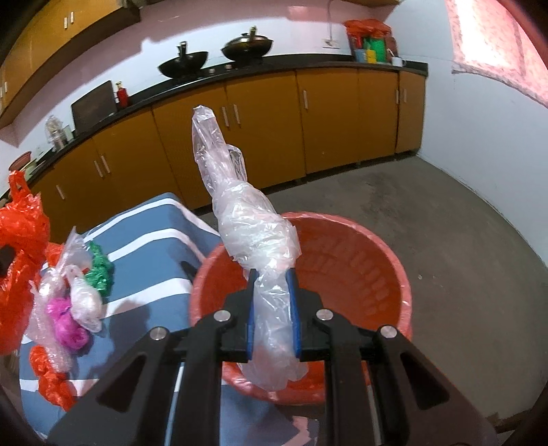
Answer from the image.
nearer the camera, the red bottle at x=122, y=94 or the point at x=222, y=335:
point at x=222, y=335
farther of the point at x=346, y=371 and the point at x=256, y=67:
point at x=256, y=67
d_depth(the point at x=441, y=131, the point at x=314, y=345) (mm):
1074
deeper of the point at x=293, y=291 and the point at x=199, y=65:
point at x=199, y=65
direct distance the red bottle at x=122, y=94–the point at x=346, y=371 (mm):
1700
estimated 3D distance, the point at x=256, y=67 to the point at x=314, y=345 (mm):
1104
